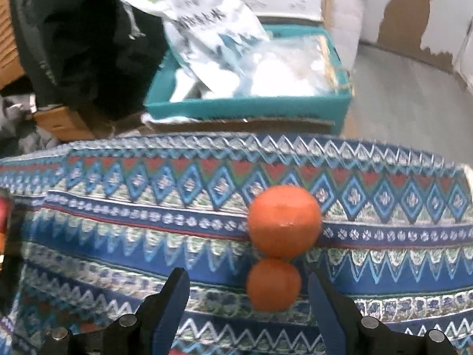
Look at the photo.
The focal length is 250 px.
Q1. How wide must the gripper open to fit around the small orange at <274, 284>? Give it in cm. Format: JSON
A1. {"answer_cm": 4.5}

